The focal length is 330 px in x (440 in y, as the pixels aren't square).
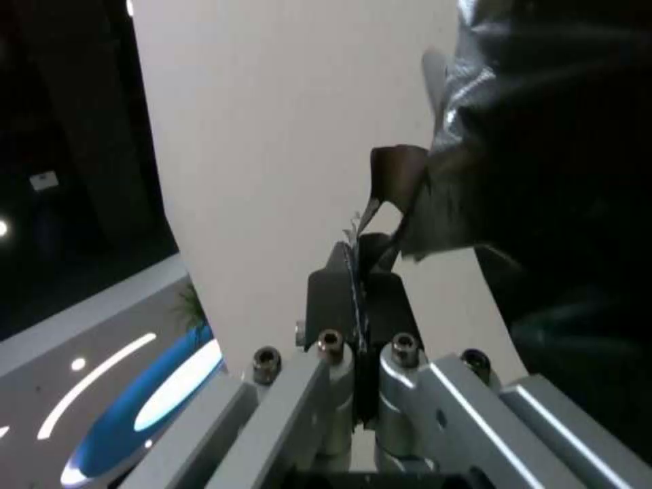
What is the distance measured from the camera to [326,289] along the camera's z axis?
0.12 m

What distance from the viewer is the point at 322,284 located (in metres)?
0.12

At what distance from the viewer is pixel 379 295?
12.0cm
